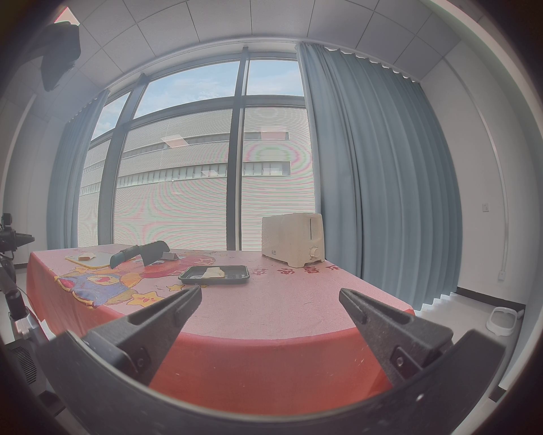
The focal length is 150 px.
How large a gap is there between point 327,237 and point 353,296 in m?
0.832

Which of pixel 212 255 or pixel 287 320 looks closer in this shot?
pixel 287 320

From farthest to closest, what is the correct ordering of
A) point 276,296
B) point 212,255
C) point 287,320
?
point 212,255, point 276,296, point 287,320

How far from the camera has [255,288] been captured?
0.279 m

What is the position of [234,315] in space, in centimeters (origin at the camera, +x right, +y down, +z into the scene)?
(-5.2, 13.9, 18.4)

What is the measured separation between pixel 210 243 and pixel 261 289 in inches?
35.75

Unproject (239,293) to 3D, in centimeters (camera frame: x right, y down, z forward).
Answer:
(-5.9, 14.2, 25.6)

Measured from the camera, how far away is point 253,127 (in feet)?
3.619

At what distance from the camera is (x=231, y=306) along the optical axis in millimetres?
206

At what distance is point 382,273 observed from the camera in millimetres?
893

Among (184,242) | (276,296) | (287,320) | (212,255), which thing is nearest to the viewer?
(287,320)

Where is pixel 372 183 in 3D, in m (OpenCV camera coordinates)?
(0.731, -0.245, 0.908)

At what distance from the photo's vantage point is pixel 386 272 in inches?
35.33

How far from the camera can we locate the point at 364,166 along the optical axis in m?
0.910

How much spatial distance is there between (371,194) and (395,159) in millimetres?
442

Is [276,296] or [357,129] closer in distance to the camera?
[276,296]

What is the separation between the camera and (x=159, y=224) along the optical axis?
1.077m

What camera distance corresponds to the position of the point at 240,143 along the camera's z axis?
106.9 cm

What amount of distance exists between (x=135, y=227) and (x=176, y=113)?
1160 millimetres

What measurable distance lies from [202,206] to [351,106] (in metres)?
1.454

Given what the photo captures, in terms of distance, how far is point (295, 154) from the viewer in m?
1.087

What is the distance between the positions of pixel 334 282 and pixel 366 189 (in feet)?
2.836
